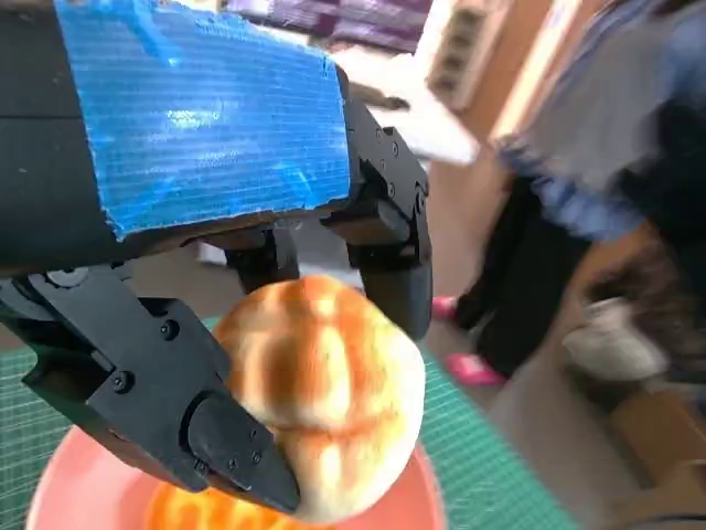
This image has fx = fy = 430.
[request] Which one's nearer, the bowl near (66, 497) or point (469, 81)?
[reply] The bowl near (66, 497), it seems.
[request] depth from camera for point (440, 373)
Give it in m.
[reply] The depth is 0.469 m.
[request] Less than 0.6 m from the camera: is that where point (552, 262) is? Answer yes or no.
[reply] No.
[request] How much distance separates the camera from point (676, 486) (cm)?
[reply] 117.0 cm from the camera.
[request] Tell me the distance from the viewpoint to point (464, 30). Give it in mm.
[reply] 3891 mm from the camera.
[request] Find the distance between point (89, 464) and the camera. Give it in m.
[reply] 0.213 m or so.
